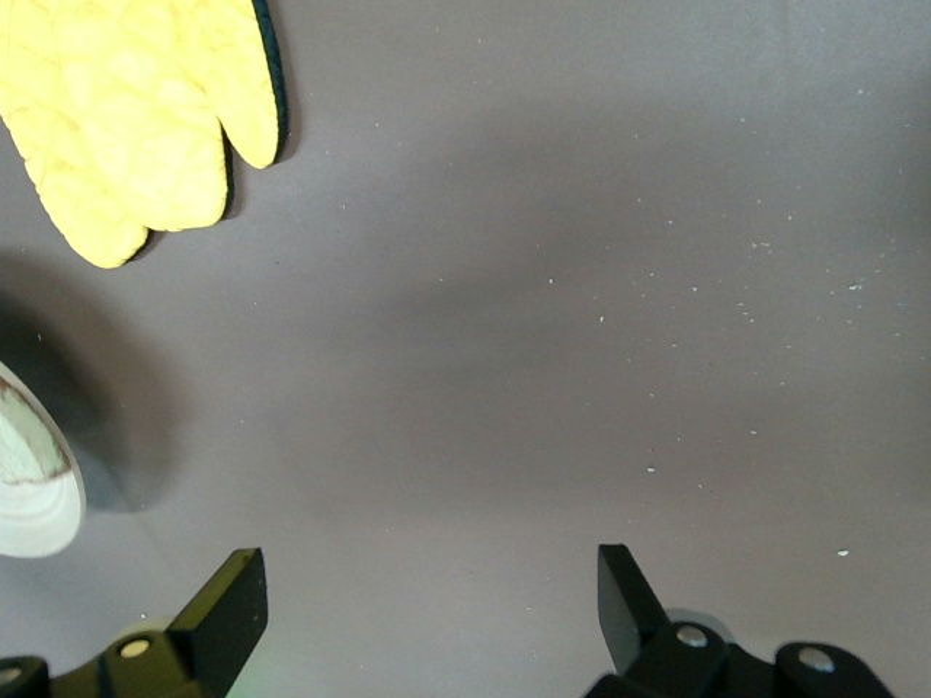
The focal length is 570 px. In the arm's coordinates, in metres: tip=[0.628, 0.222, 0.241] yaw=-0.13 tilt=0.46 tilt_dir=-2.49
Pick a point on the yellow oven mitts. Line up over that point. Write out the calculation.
Yellow oven mitts: pixel (140, 109)
Going straight down, the gripper lands at: (568, 294)
Offset right in the picture ~ -0.301 m
Offset up in the picture ~ 0.115 m
Picture right, in the arm's axes = (cos(yaw), sin(yaw)) = (cos(-0.13), sin(-0.13)) = (0.992, -0.130)
Picture up, in the arm's axes = (-sin(yaw), cos(yaw)) = (0.130, 0.992)
Move = offset right * picture right + offset up * picture up = -0.301 * (0.992, -0.130) + 0.115 * (0.130, 0.992) = (-0.284, 0.153) m
Target = tip + move = (0.628, 0.222) + (-0.284, 0.153) = (0.344, 0.375) m
Distance to move = sqrt((-0.284)**2 + 0.153**2) = 0.323 m
Lined up before moving (within 0.02 m)? 0.323 >= 0.02, so no
